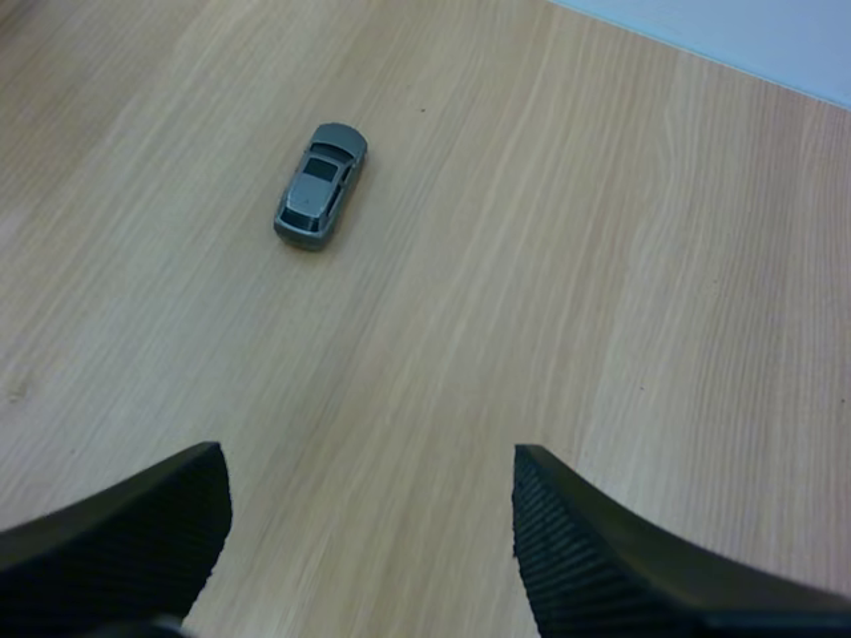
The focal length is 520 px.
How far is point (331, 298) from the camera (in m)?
0.236
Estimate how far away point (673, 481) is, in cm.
22.3
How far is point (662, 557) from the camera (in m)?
0.067
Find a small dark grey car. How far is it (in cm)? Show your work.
Pixel: (321, 186)
Endpoints: (295, 173), (346, 197)
Span in pixels = √((346 − 295)² + (197 − 173)²) = 56 px
Physical span ≈ 2.4 cm
Depth = focal length × physical span / span in pixels = 520 × 2.4 / 56 = 22.3 cm
